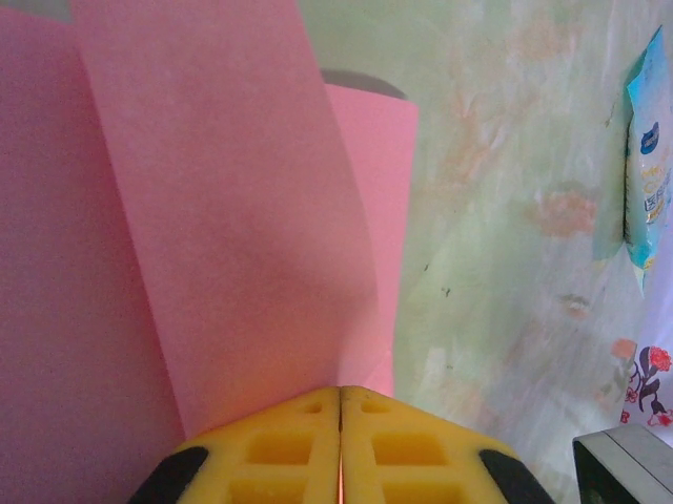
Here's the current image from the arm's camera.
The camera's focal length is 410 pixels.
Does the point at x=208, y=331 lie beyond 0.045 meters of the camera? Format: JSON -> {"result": true}
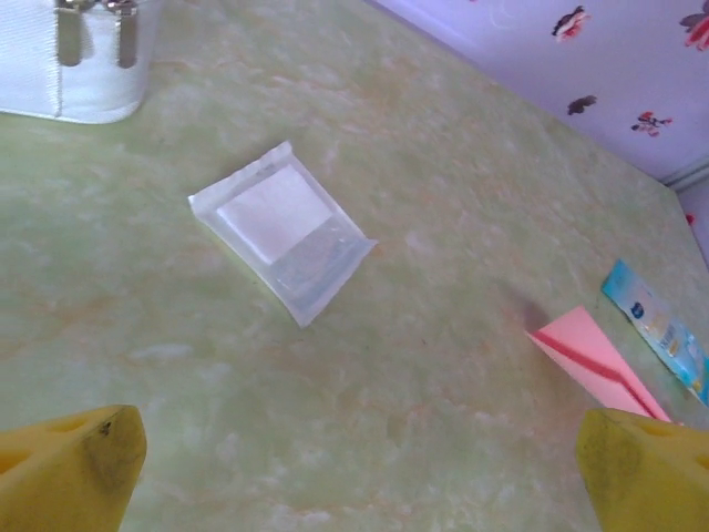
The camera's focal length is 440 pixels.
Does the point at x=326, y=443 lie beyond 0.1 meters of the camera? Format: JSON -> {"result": true}
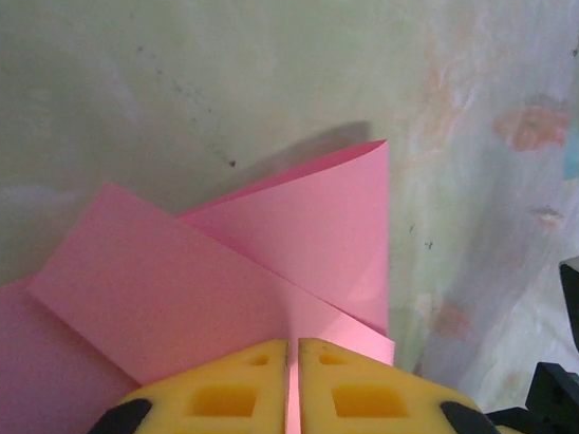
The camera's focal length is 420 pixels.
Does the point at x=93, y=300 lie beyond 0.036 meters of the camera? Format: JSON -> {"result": true}
